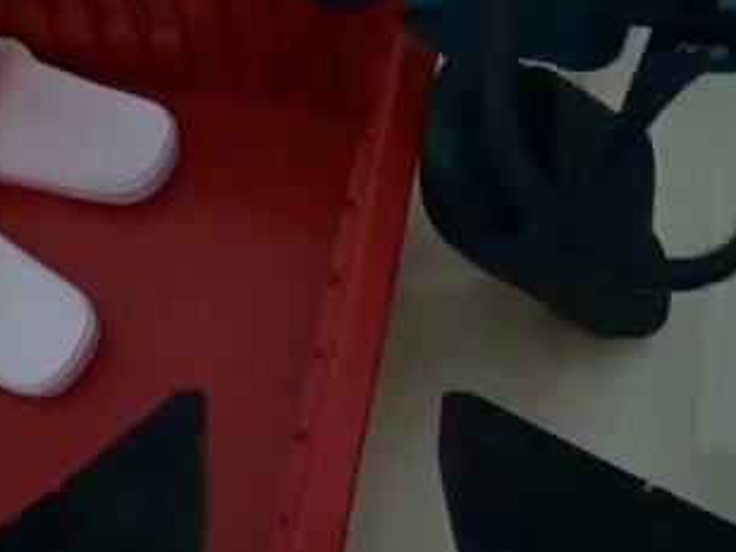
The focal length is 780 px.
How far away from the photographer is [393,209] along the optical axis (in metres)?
0.31

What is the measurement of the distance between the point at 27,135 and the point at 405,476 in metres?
0.34

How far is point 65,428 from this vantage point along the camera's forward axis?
0.47m

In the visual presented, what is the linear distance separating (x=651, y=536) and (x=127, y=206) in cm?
50.3

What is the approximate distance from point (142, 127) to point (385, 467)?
0.28 metres

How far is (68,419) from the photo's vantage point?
1.542 feet

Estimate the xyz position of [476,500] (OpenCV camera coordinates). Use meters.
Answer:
(0.012, 0.027, 0.094)

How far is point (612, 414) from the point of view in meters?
0.48

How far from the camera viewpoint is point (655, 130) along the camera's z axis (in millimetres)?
561

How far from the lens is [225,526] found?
44.7cm

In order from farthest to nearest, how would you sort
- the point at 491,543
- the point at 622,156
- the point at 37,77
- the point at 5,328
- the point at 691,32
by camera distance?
the point at 37,77
the point at 5,328
the point at 622,156
the point at 691,32
the point at 491,543

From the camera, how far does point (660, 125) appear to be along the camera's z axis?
22.18 inches

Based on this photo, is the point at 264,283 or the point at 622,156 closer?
the point at 622,156

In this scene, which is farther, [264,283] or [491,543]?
[264,283]

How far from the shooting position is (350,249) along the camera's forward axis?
30.4cm

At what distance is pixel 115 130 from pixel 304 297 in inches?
6.84

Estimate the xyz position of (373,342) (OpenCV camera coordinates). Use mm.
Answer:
(1, 25, 288)

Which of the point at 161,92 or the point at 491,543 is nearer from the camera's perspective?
the point at 491,543

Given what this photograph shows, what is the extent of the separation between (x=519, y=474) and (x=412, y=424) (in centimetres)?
40.6

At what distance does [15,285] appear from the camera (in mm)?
469

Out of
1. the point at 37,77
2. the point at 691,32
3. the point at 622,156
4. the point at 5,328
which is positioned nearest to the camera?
the point at 691,32

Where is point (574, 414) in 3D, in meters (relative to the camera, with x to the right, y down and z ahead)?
(0.122, 0.084, 0.484)
